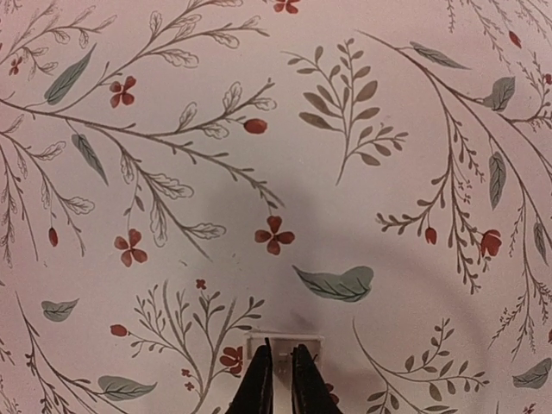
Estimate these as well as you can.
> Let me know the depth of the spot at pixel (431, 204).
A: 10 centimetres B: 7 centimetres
A: 10 centimetres
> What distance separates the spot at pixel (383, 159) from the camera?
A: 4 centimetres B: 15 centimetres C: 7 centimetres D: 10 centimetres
D: 10 centimetres
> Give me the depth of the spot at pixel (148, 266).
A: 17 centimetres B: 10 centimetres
B: 10 centimetres
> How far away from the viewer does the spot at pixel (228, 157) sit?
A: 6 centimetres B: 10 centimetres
B: 10 centimetres
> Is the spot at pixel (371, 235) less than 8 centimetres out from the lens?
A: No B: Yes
A: No
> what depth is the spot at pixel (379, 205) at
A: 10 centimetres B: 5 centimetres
A: 10 centimetres
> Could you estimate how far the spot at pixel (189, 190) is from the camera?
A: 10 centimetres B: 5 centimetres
A: 10 centimetres
